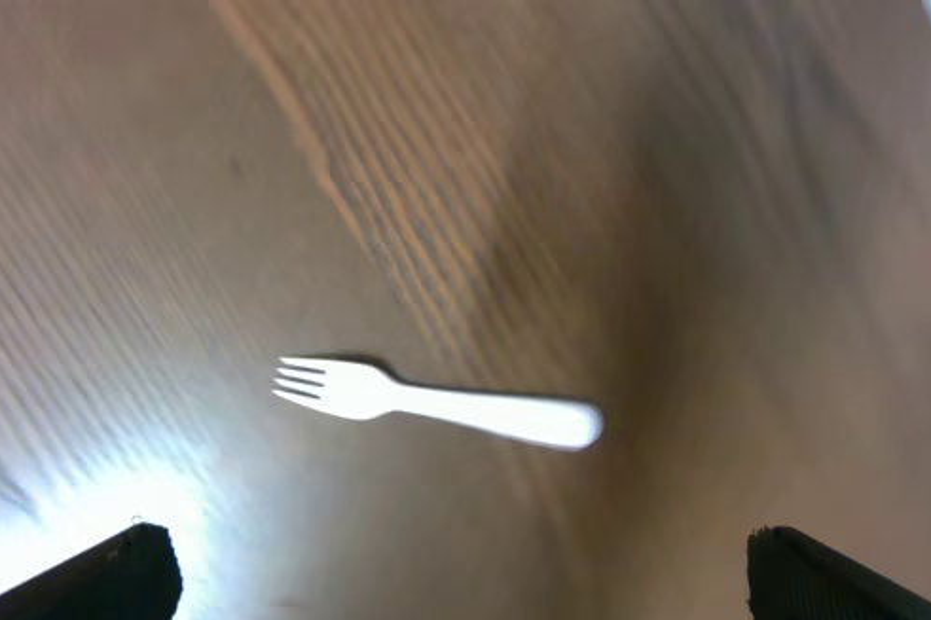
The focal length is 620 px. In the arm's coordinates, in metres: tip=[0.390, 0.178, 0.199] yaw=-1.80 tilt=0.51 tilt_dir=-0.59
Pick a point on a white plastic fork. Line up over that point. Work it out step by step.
White plastic fork: pixel (347, 389)
Spot straight below the gripper: (371, 419)
Offset right in the picture ≈ -0.011 m
Offset up in the picture ≈ 0.015 m
Picture right, in the arm's axes = (cos(yaw), sin(yaw)) = (cos(-1.80), sin(-1.80)) = (-0.227, -0.974)
Picture up, in the arm's axes = (-sin(yaw), cos(yaw)) = (0.974, -0.227)
Move = offset right × picture right + offset up × picture up = -0.011 × (-0.227, -0.974) + 0.015 × (0.974, -0.227) = (0.017, 0.007) m
Goal = tip + move = (0.390, 0.178) + (0.017, 0.007) = (0.407, 0.185) m
Length of the move = √(0.017² + 0.007²) = 0.018 m
Lined up to begin with (within 0.02 m)? 0.018 < 0.02, so yes
